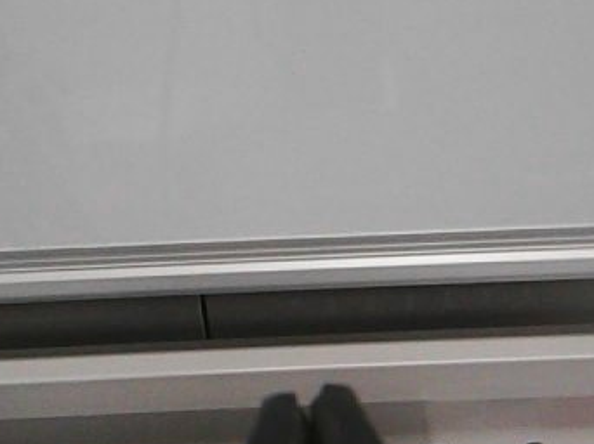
### What depth does the camera see the spot at (289, 422) at?
(A) 0.100 m (B) 0.067 m
A

### Check whether the distance from the camera to the spot at (33, 384) is below 0.2 m.
(A) No (B) Yes
A

### Is the spot at (473, 2) less than 0.41 m from the camera?
(A) Yes (B) No
A

### What distance is the spot at (509, 261) from the camera at?
(A) 1.255 m (B) 0.626 m (C) 0.312 m
C

### Distance of the spot at (389, 217) from the lens?
(A) 0.305 m (B) 0.573 m (C) 1.075 m
A

### how far the spot at (52, 221) from the spot at (33, 384)
(A) 0.254 m (B) 0.129 m (C) 0.066 m (D) 0.497 m
C

